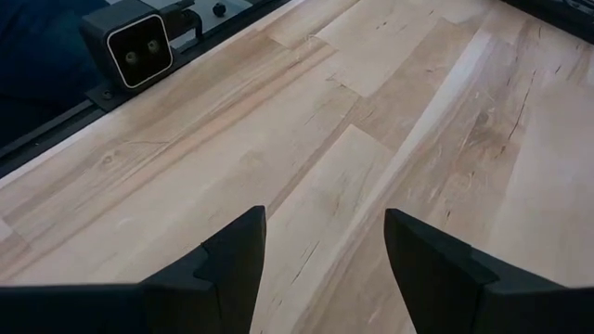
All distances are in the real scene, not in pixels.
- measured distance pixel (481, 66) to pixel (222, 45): 27.1 centimeters.
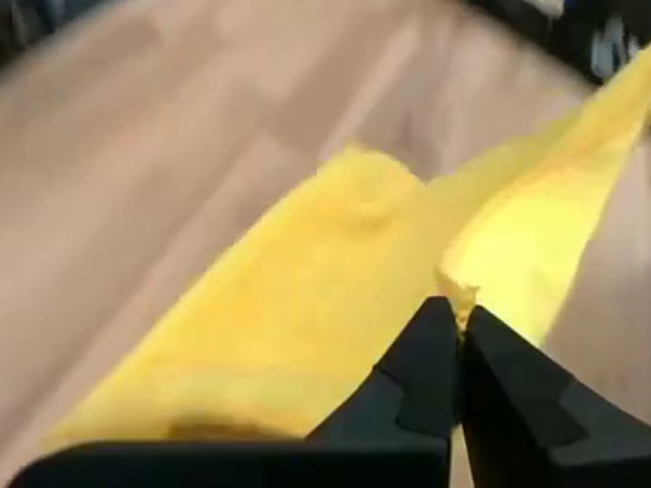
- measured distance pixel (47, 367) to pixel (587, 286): 38.0 centimeters.
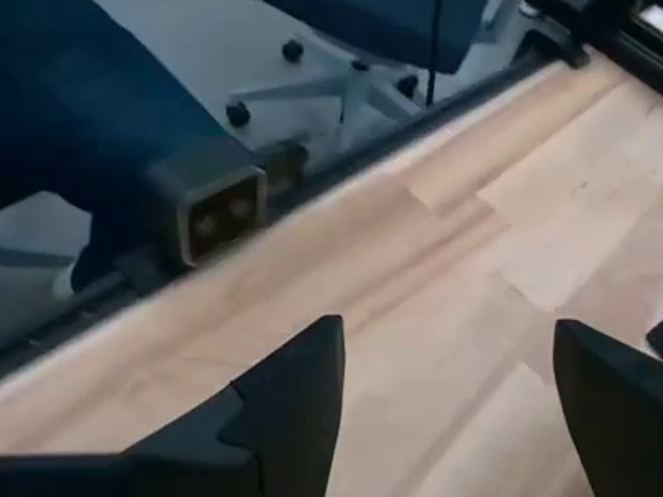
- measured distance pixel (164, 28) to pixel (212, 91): 30.3 centimeters.
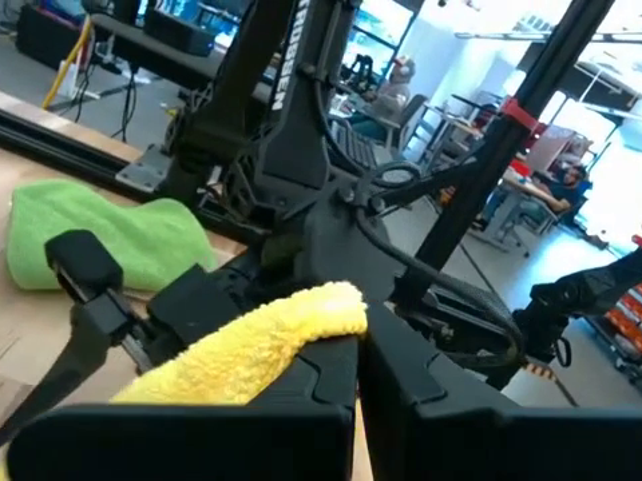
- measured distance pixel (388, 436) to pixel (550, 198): 477.6 centimeters.
